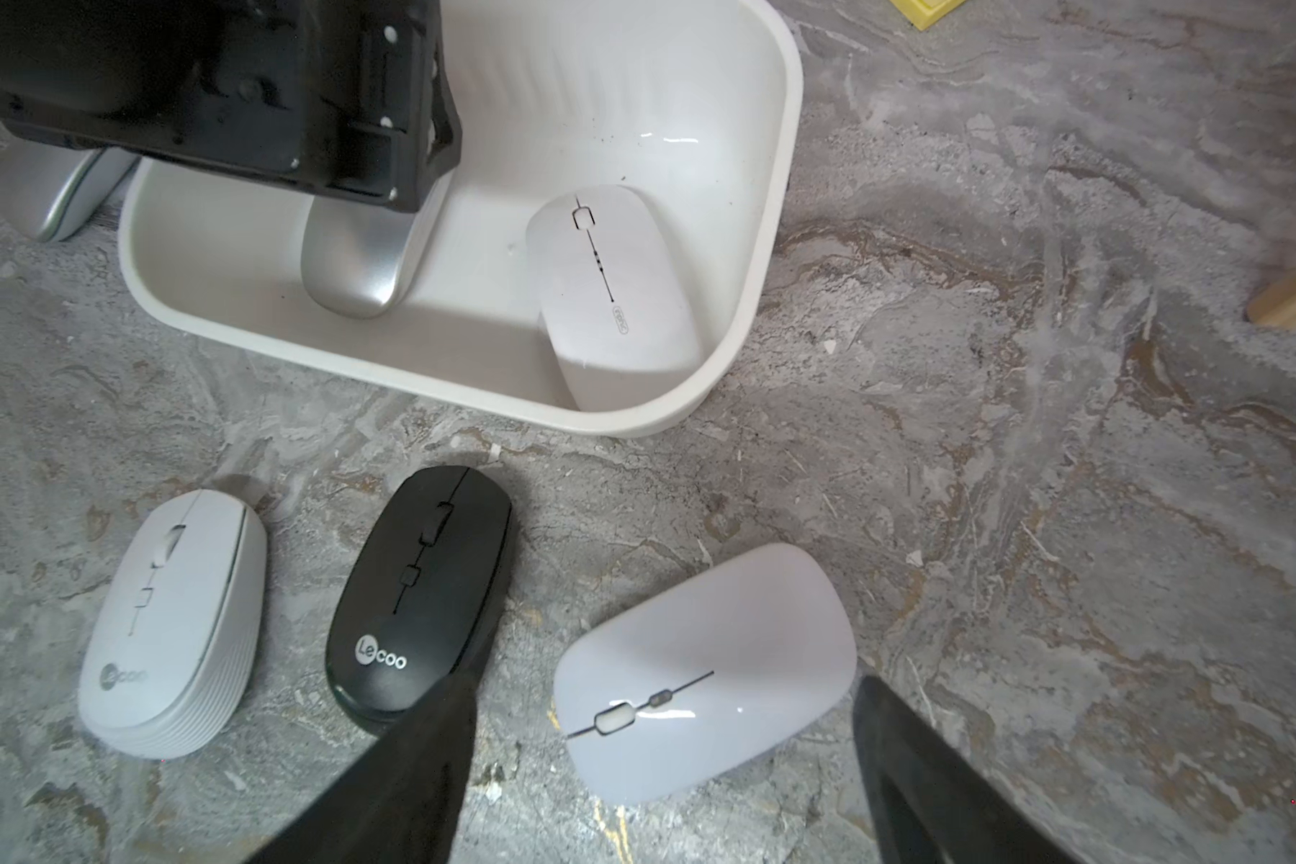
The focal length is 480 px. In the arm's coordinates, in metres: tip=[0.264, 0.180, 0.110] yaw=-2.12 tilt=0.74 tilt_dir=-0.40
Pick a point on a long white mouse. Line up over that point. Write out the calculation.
Long white mouse: at (602, 277)
Going straight down, the gripper lands at: (697, 642)
Error right in the picture ≈ -0.036 m
Error up in the picture ≈ 0.130 m
Picture right, in the arm's axes = (cos(yaw), sin(yaw)) = (cos(-2.12), sin(-2.12)) = (-0.522, -0.853)
Picture up, in the arm's axes = (-sin(yaw), cos(yaw)) = (0.853, -0.522)
Move = error right × picture right + error up × picture up = -0.036 × (-0.522, -0.853) + 0.130 × (0.853, -0.522) = (0.130, -0.037) m
Target = tip + move = (0.264, 0.180) + (0.130, -0.037) = (0.394, 0.143) m
Length of the move = √(0.130² + (-0.037)²) = 0.135 m
Lined up before the move (within 0.02 m)? 0.135 ≥ 0.02, so no
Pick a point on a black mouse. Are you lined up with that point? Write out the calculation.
Black mouse: at (415, 622)
Going straight down, the gripper lands at: (697, 642)
Error right in the picture ≈ -0.102 m
Error up in the picture ≈ 0.006 m
Picture right, in the arm's axes = (cos(yaw), sin(yaw)) = (cos(-2.12), sin(-2.12)) = (-0.522, -0.853)
Picture up, in the arm's axes = (-sin(yaw), cos(yaw)) = (0.853, -0.522)
Move = error right × picture right + error up × picture up = -0.102 × (-0.522, -0.853) + 0.006 × (0.853, -0.522) = (0.058, 0.084) m
Target = tip + move = (0.264, 0.180) + (0.058, 0.084) = (0.322, 0.264) m
Length of the move = √(0.058² + 0.084²) = 0.102 m
Lined up (within 0.02 m)? 0.102 ≥ 0.02, so no
